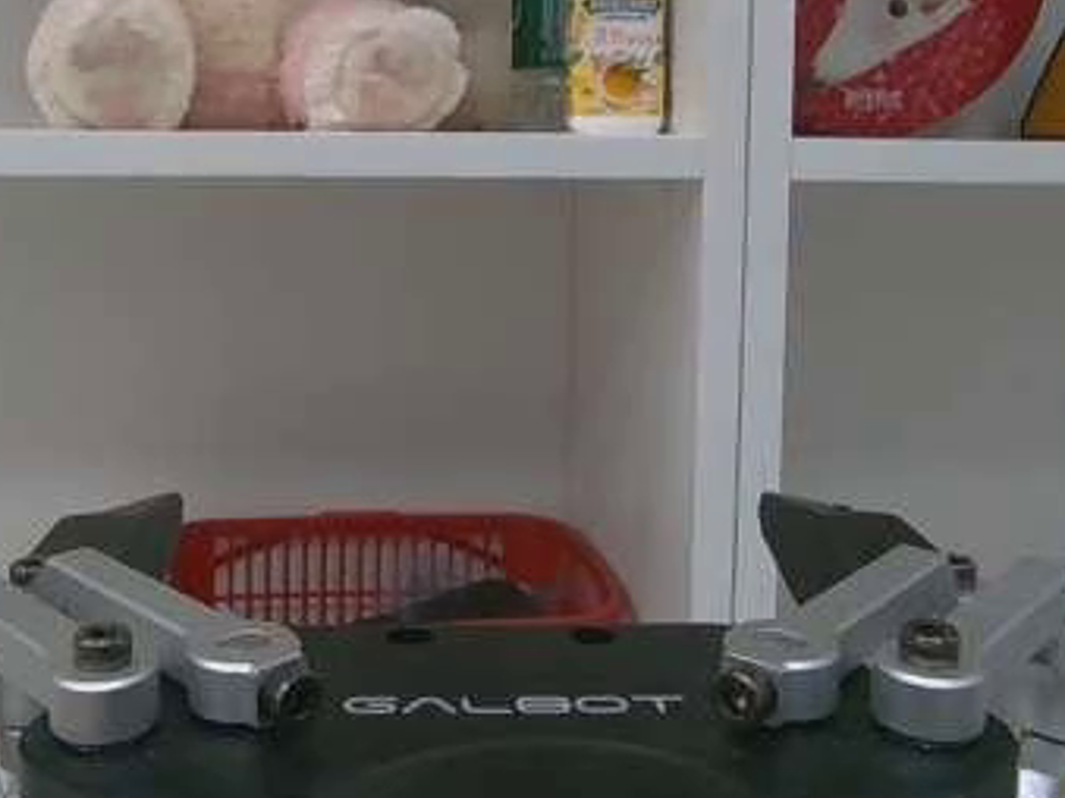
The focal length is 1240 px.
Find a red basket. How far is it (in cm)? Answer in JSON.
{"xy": [296, 570], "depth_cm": 74.4}
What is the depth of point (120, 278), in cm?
73.1
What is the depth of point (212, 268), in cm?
73.6
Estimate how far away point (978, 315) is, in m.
0.785
